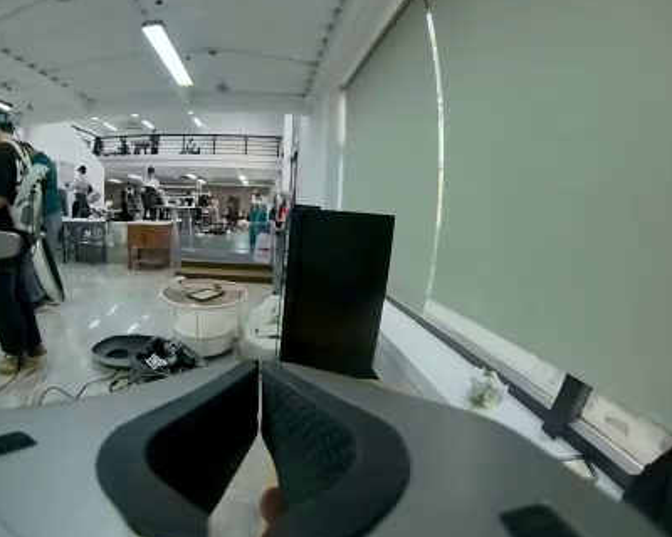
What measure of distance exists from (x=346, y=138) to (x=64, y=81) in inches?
156.71

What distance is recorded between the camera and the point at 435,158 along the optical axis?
1343 mm

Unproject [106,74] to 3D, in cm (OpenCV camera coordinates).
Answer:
(-283.1, -257.0, 185.8)

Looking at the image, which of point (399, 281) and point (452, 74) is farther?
point (399, 281)

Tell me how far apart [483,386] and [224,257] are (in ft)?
12.36

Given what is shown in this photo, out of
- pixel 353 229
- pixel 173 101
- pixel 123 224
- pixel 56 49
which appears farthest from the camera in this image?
pixel 123 224

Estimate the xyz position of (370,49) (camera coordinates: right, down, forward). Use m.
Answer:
(0.418, -1.877, 1.828)

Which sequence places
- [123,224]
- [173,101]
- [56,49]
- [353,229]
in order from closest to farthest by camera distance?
[353,229]
[56,49]
[173,101]
[123,224]

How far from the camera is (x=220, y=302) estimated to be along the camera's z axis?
1.45 meters

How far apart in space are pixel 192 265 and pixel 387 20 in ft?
12.05

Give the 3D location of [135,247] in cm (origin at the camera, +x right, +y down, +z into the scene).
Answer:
(-301.5, -27.3, 306.8)

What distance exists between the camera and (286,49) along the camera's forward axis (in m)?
2.21

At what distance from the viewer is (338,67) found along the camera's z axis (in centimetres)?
231.6

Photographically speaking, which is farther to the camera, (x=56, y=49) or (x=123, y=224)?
(x=123, y=224)

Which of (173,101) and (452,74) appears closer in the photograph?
(452,74)

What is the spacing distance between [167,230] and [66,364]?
275.2cm

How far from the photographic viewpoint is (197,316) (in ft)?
4.45

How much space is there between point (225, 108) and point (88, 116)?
265.0 cm

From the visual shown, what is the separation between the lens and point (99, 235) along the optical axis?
3.08 metres

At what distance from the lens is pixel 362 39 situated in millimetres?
1786

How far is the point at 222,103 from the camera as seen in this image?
10.322 ft

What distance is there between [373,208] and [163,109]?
365.1 centimetres

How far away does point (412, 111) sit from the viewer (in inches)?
58.63
